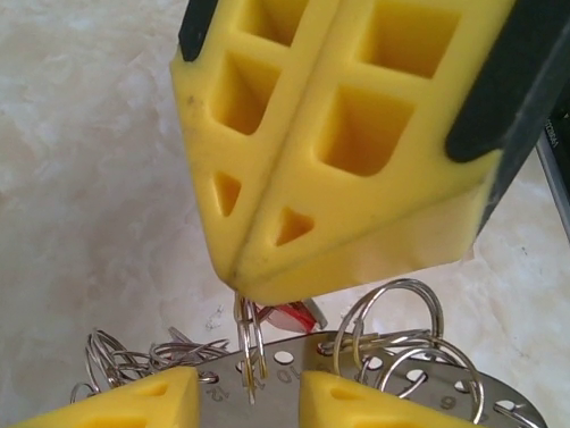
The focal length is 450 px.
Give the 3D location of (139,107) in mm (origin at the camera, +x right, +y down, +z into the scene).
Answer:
(-108, -79, 324)

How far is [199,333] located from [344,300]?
82 mm

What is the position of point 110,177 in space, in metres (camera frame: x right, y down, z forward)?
(-0.113, -0.024, 0.281)

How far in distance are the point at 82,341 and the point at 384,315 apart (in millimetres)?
161

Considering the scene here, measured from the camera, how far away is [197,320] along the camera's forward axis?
0.759 ft

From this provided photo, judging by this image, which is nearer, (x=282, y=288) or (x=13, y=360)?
(x=282, y=288)

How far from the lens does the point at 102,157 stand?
0.290 metres

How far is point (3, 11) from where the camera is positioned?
0.375 metres

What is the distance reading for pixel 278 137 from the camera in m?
0.062

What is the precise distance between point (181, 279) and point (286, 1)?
7.87 inches

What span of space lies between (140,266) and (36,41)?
0.788 feet

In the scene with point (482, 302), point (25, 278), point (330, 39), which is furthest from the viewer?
point (482, 302)

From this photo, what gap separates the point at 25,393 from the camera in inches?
7.72

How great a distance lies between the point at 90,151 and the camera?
0.956ft

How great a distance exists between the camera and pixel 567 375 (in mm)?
244

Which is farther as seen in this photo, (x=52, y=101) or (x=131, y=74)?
(x=131, y=74)

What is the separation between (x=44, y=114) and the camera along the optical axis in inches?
12.10
